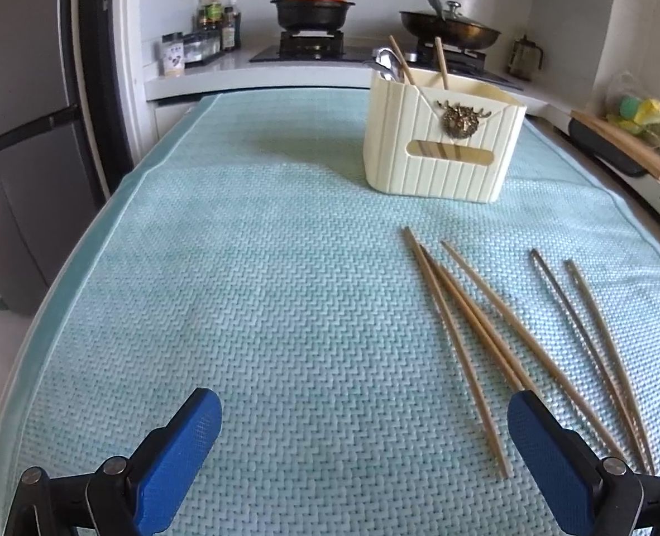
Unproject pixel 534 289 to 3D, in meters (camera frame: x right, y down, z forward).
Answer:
(0.182, 0.017, 0.271)

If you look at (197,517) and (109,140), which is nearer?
(197,517)

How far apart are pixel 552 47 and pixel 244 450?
1456 millimetres

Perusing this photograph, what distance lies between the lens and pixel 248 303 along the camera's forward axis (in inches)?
9.85

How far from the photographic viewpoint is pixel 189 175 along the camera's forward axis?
390 mm

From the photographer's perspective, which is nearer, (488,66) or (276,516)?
(276,516)

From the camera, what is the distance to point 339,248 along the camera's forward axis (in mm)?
299

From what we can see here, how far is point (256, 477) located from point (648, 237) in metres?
0.599

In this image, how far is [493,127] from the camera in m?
0.307

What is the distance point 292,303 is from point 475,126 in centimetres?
24.9

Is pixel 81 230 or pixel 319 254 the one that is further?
pixel 81 230

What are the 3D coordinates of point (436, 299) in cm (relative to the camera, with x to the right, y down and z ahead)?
(8.2, 2.4, 25.6)

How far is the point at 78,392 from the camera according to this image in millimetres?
180

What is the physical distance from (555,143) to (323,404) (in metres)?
0.765

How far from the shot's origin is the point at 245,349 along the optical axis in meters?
0.220

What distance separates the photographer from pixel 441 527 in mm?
132

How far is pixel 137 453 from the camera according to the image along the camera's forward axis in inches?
2.79
